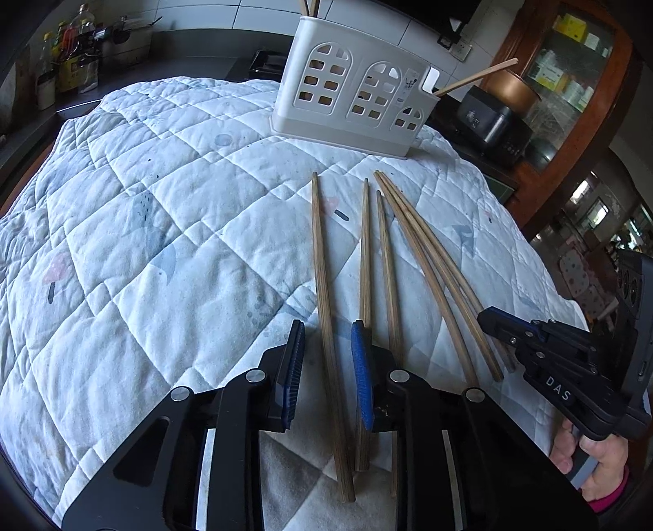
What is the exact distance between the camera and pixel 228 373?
0.104 meters

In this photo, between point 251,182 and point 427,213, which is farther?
point 427,213

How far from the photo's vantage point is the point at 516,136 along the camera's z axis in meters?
0.666

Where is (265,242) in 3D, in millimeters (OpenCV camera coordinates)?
(-41, -14, 157)

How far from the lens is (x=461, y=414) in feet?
0.198

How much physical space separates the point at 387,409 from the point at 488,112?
3.415ft

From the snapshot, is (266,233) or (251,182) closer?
(266,233)

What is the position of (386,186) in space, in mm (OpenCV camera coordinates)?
(60, -81, 248)

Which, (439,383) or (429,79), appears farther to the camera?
(429,79)

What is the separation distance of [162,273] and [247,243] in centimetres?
5.7

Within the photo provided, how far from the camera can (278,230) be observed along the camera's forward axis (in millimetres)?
167

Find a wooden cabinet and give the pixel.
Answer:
[571, 82]

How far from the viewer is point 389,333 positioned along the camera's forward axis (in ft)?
0.473

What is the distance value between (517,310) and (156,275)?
31.4cm

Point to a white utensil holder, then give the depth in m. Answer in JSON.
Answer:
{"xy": [350, 94], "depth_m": 0.228}

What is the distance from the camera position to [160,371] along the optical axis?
0.297 ft

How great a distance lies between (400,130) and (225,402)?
331 mm

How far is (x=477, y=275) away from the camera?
216mm

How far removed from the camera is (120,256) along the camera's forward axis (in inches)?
4.49
